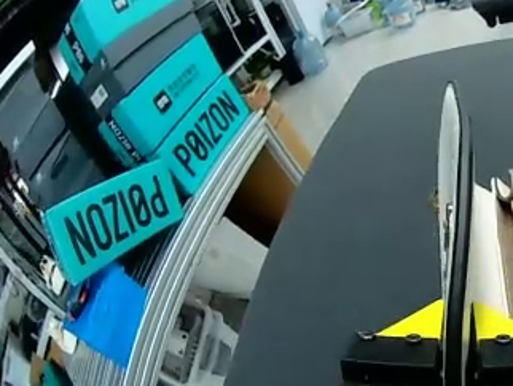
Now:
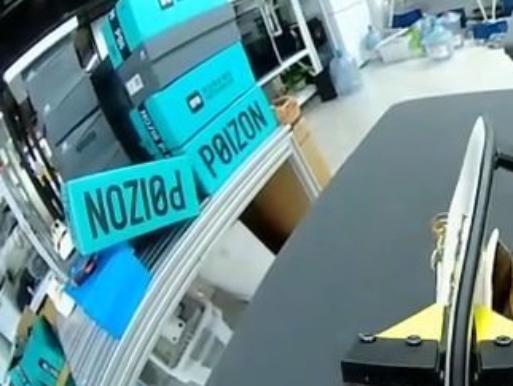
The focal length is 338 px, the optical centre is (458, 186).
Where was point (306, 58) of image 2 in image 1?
[268, 44]
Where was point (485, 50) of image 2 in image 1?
[447, 12]
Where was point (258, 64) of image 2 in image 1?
[222, 53]
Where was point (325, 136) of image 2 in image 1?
[299, 117]
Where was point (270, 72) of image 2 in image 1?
[233, 64]
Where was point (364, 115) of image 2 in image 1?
[334, 92]
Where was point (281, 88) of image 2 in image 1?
[246, 78]
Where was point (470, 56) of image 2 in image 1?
[434, 20]
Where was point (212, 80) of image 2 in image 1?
[177, 76]
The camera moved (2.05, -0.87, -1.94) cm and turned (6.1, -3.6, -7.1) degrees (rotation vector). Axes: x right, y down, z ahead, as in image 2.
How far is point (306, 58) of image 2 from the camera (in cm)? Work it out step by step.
Same point in image 1: (268, 44)
Lens distortion: too large to triangulate
Depth by eye ≈ 339.0 cm
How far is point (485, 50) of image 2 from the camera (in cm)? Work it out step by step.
Same point in image 1: (447, 12)
Lens distortion: too large to triangulate
Depth by eye ≈ 364.2 cm
